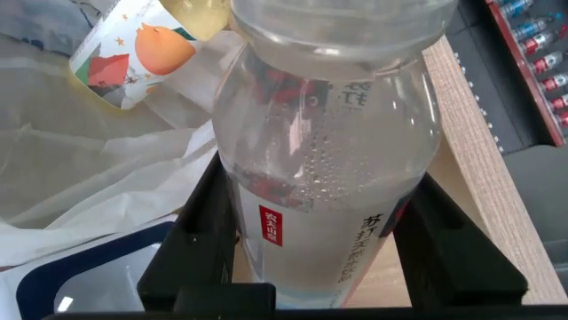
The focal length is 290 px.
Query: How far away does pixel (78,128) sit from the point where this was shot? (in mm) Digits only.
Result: 239
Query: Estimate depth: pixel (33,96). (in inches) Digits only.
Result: 8.7
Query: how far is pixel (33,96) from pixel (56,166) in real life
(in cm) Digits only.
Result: 5.8
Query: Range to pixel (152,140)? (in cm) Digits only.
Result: 26.5
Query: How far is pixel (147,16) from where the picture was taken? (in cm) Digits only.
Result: 19.5
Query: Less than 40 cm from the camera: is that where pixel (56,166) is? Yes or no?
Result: Yes
